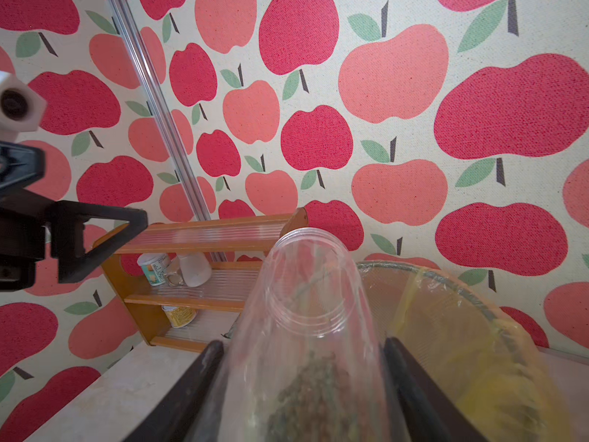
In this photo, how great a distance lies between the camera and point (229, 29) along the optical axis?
0.570 m

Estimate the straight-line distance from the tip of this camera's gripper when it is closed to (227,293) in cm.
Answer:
50.5

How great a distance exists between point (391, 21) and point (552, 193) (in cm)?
37.0

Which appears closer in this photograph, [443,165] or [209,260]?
[443,165]

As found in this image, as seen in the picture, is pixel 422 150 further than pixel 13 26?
No

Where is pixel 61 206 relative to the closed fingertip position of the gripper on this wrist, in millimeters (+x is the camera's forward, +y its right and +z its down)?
(107, -192, -59)

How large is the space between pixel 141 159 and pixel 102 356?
0.537m

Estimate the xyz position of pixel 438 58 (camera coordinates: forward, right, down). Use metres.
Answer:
(0.392, 0.237, -0.250)

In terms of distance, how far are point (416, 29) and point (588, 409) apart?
0.605 metres

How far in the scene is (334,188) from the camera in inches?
23.12

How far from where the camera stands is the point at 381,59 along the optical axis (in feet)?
1.426

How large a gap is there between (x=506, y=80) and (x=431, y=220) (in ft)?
0.799

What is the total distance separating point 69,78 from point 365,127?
73.1cm

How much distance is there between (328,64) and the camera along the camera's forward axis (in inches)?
19.16

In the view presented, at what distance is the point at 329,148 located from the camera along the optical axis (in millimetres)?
554

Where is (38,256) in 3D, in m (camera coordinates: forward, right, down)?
(0.192, -0.193, 0.025)

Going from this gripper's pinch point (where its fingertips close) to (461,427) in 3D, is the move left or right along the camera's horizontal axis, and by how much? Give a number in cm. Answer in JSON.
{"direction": "right", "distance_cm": 3.6}

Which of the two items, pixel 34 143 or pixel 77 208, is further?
pixel 34 143

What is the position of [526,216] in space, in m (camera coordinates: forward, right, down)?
(0.412, 0.397, -0.007)

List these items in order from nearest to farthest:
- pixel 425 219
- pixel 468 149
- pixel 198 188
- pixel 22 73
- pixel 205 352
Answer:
pixel 205 352 → pixel 468 149 → pixel 425 219 → pixel 22 73 → pixel 198 188

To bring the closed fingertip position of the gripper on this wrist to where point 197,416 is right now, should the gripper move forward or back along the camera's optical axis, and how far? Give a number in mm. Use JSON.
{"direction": "back", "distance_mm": 23}

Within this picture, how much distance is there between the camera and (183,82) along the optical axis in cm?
71.4

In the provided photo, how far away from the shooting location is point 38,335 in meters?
0.610

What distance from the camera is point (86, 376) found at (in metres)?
0.691

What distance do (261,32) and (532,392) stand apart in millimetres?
656

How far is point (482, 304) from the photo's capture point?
0.803 feet

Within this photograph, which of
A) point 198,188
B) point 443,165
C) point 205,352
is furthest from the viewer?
point 198,188
